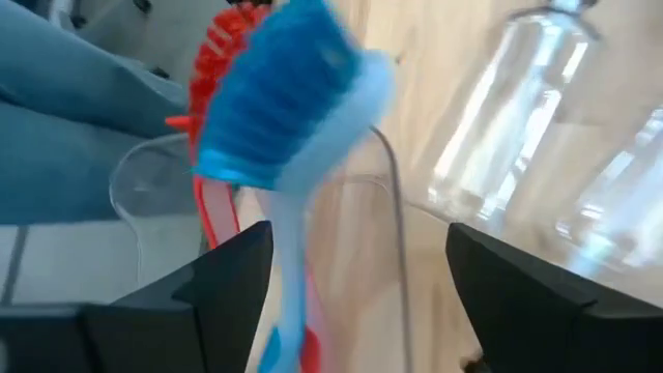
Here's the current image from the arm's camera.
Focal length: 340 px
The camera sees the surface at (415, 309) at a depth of 22.4 cm.
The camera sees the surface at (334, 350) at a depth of 23.5 cm.
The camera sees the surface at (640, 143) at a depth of 20.6 cm.
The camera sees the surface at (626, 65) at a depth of 21.7 cm.
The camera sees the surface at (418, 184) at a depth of 24.1 cm.
